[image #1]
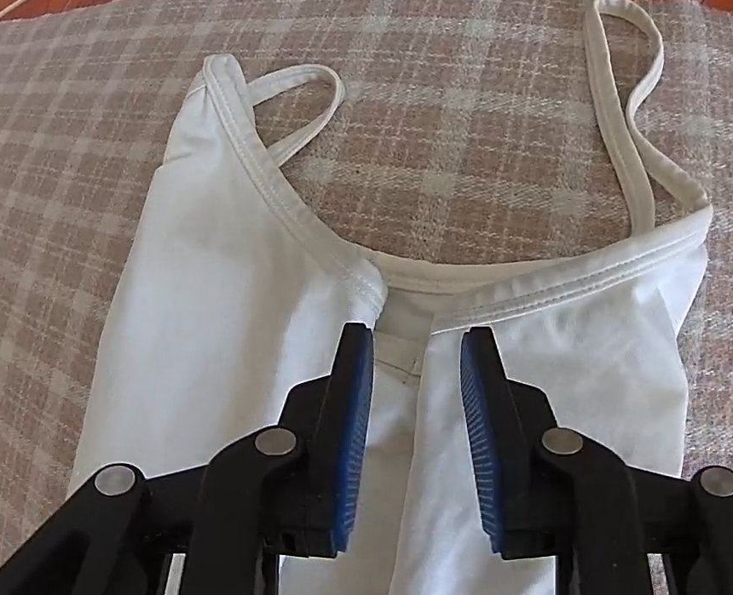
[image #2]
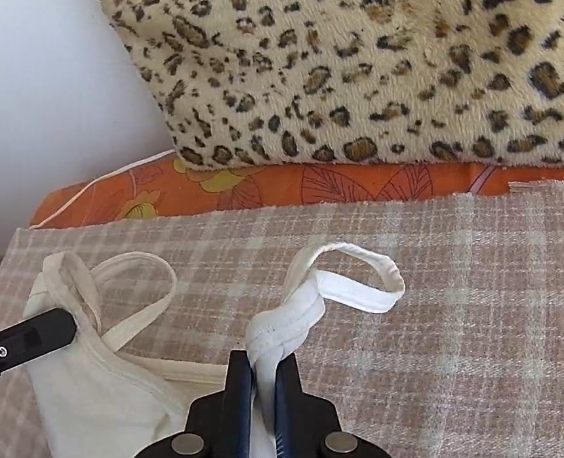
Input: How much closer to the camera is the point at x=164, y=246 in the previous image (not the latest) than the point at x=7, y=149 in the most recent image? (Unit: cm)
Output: 43.3 cm
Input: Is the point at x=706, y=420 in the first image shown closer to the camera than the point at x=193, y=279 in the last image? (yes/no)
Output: yes
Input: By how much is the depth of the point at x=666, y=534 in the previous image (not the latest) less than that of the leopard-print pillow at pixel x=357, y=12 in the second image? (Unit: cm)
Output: 16.2 cm
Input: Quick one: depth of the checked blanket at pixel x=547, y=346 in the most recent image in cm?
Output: approximately 16.6 cm
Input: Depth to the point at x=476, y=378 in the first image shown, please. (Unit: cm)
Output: approximately 10.2 cm
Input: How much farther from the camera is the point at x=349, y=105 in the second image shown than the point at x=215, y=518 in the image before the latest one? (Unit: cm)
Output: 20.0 cm
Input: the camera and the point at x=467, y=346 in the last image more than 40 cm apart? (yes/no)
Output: no
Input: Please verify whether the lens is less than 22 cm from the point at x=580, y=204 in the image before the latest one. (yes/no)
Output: yes
